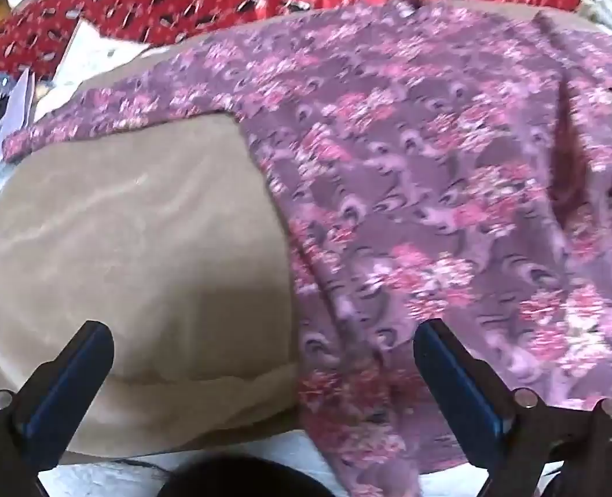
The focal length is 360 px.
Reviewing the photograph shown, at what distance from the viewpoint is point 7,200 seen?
0.291 metres

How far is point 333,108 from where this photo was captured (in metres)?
0.291

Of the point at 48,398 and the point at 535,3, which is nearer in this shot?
the point at 48,398

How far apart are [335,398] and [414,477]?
6.0cm

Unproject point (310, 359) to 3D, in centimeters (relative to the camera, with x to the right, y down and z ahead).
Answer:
(0.3, 5.7, 17.8)

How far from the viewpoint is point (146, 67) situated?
1.405 ft

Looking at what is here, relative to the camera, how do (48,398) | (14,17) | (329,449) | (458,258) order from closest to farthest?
1. (48,398)
2. (329,449)
3. (458,258)
4. (14,17)

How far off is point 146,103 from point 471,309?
37.7 centimetres

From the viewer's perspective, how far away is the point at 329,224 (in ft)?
0.707

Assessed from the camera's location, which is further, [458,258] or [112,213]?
[112,213]

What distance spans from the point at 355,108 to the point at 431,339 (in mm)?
240

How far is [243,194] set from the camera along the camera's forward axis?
259 millimetres

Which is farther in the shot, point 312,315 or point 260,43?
point 260,43

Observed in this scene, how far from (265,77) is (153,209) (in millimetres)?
185

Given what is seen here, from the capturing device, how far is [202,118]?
32.4 centimetres

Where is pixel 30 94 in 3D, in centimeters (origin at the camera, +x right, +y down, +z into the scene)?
(-51.9, -28.8, 48.3)

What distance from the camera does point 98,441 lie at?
0.179 m

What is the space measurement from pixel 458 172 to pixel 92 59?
2.210ft

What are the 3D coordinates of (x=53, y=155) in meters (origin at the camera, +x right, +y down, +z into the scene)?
(-0.286, -0.102, 0.323)

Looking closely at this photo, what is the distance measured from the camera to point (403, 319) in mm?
176

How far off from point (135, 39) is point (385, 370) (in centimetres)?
70.5

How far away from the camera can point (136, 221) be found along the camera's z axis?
0.839 feet

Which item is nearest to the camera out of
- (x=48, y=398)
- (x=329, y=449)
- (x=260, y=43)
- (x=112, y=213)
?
(x=48, y=398)
